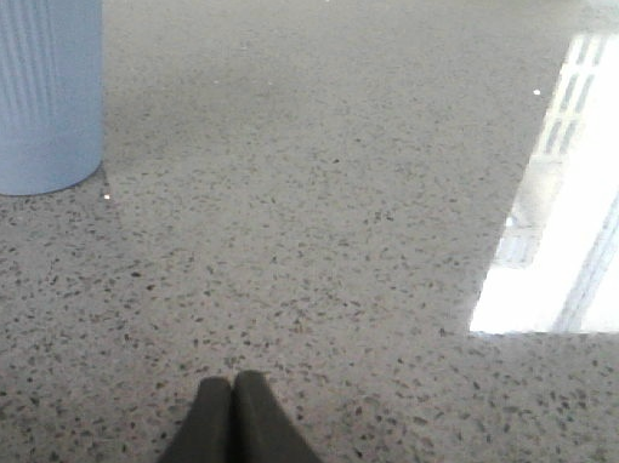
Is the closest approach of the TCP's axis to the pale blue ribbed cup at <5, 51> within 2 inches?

no

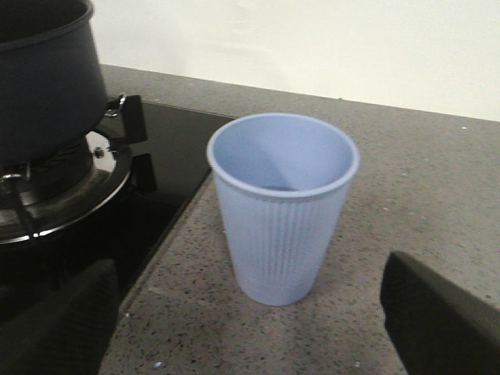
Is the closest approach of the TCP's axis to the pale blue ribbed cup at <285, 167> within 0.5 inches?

no

